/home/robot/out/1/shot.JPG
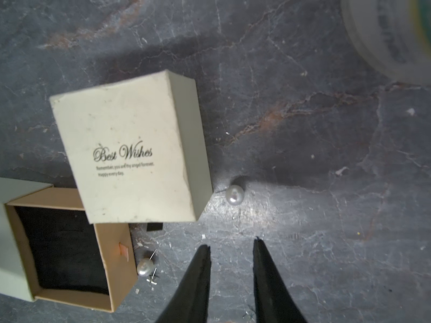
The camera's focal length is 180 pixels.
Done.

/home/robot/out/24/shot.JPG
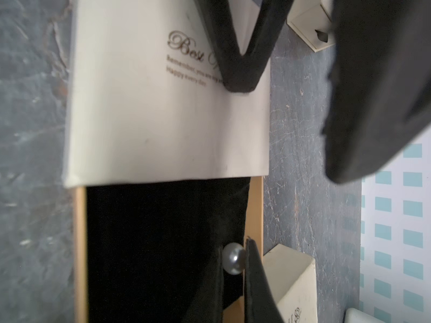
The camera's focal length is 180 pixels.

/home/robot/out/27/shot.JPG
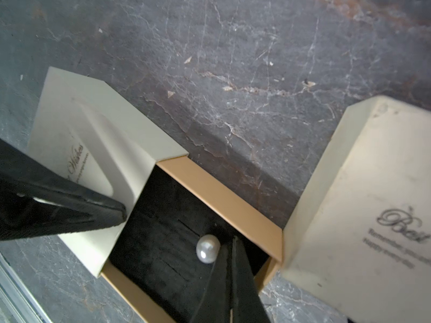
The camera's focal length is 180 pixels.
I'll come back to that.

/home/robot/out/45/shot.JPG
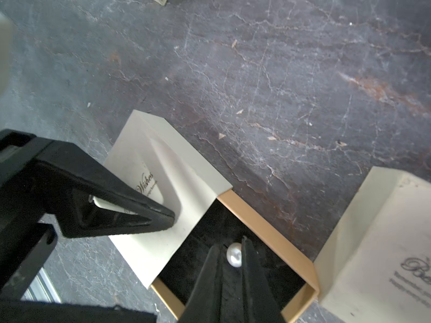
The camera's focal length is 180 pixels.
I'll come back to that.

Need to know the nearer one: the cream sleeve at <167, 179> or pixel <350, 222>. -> pixel <350, 222>
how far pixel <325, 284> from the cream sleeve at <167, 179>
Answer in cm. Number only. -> 11.6
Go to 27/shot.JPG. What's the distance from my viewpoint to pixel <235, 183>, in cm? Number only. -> 12.0
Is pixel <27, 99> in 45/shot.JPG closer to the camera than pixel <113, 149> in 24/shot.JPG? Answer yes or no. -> no
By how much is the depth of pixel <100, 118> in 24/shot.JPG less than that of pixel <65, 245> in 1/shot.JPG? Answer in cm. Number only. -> 11.6
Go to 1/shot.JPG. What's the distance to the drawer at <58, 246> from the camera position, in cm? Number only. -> 17.2
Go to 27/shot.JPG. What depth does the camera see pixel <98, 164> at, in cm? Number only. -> 11.3
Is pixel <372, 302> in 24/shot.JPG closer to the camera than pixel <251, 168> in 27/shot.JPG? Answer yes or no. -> no
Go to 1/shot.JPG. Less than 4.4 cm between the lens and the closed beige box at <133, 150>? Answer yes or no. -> no
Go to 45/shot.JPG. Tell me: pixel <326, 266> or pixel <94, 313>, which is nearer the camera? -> pixel <94, 313>
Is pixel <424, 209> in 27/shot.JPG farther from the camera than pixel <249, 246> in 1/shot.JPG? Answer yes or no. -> no
